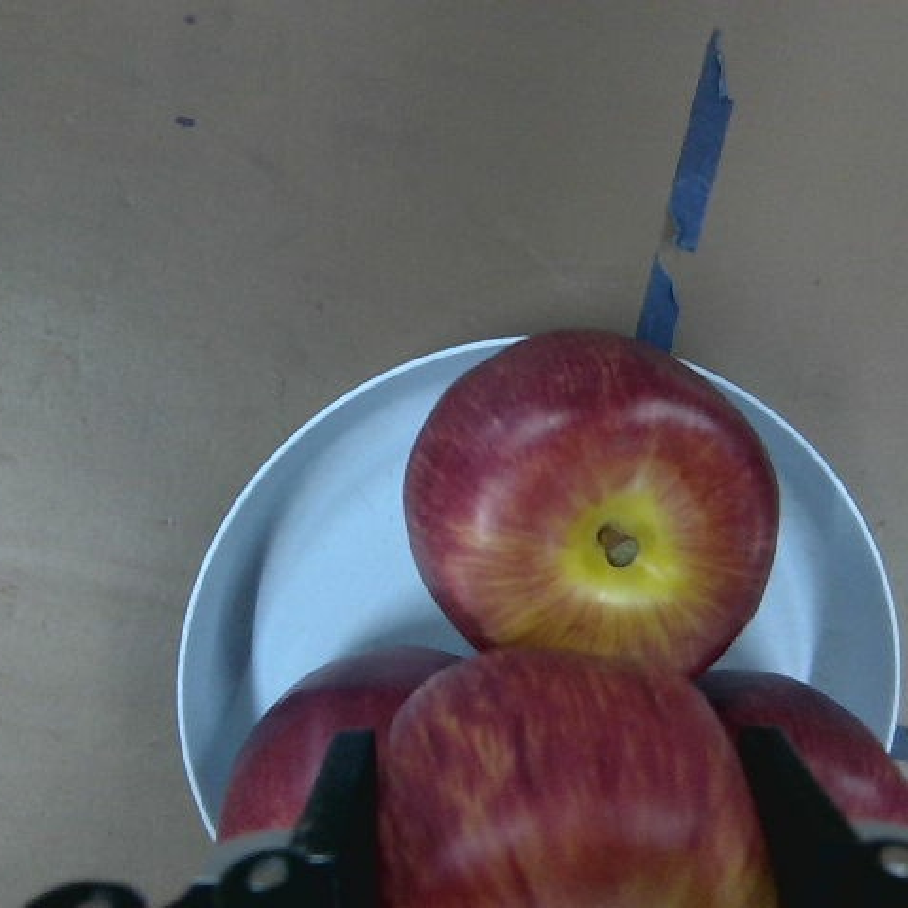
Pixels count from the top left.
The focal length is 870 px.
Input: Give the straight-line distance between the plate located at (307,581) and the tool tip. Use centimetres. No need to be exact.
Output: 10 cm
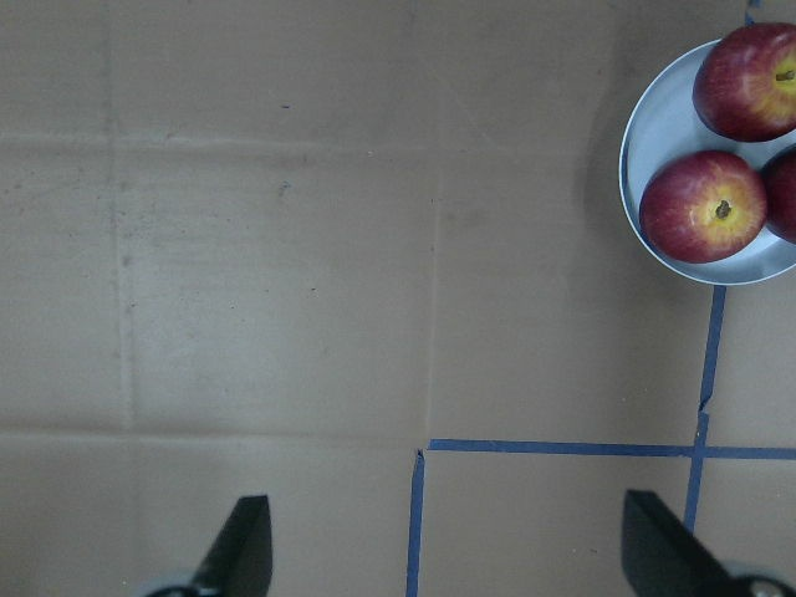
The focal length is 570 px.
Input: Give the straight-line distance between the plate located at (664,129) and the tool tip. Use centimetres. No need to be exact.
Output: 39 cm
